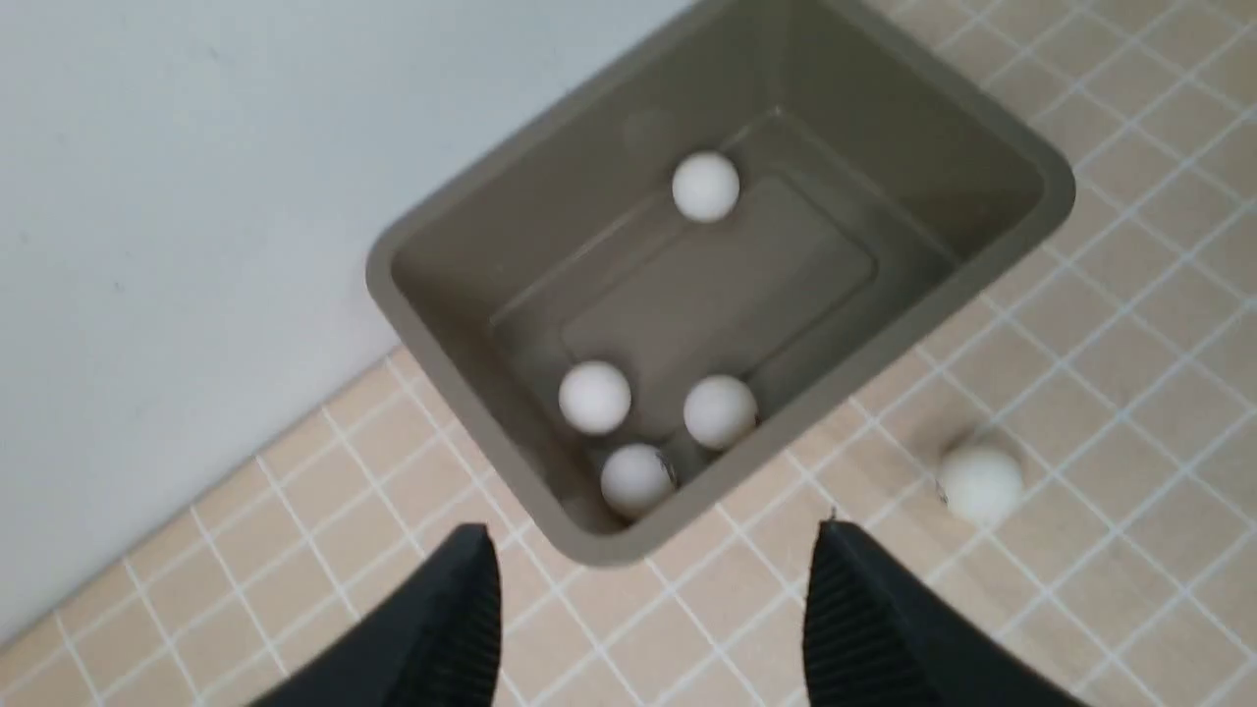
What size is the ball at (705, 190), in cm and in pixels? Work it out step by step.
Real size ≈ 4.1 cm
Endpoints: (705, 151), (705, 222)
Size in pixels = 222 - 151 = 71 px
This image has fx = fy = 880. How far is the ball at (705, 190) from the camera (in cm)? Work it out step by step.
Depth = focal length · real size / size in pixels = 880 · 4.1 / 71 = 50.8 cm
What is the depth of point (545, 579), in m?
0.48
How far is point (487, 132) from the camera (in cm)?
47.4
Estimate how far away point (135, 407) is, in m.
0.45
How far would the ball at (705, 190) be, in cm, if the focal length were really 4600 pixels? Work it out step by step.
Depth = focal length · real size / size in pixels = 4600 · 4.1 / 71 = 265.6 cm
